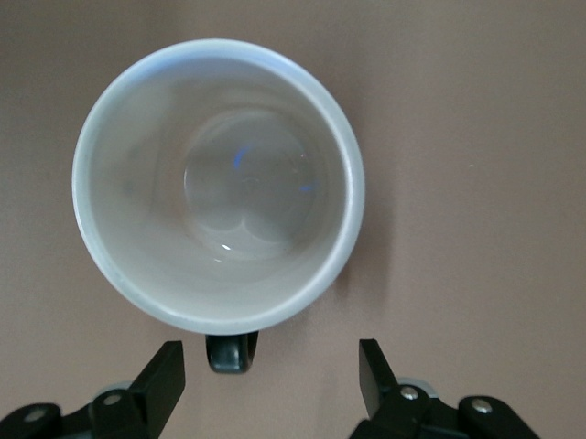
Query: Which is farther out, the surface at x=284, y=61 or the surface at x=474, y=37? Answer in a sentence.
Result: It's the surface at x=474, y=37.
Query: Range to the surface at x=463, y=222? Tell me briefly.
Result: 8.0 inches.
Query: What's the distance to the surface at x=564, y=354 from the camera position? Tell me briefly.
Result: Roughly 8.3 inches from the viewpoint.
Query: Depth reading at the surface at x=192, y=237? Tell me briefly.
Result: Around 7.5 inches.
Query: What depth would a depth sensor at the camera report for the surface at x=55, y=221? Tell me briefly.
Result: Estimated at 8.0 inches.
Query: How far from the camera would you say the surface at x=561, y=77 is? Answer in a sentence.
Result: That's 7.6 inches.
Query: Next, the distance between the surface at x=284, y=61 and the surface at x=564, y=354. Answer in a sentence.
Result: It's about 9.2 inches.
